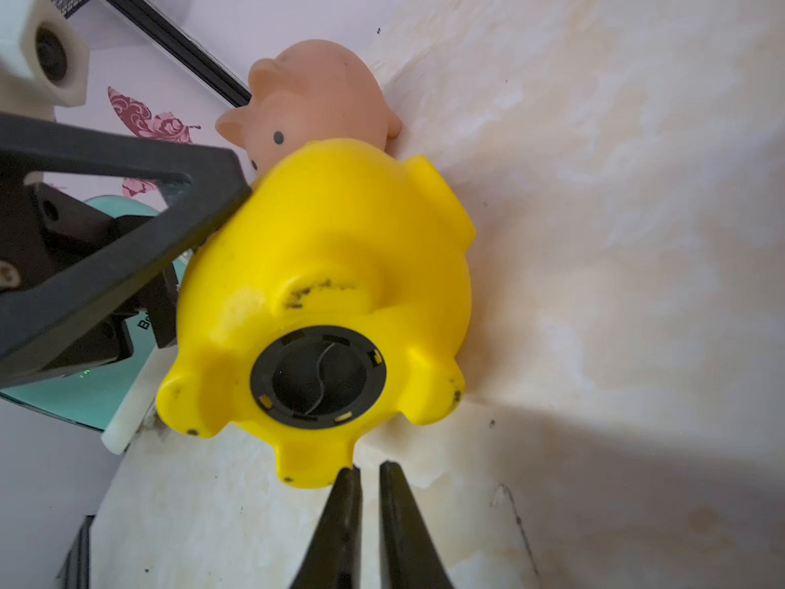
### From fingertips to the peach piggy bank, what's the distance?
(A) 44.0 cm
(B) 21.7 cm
B

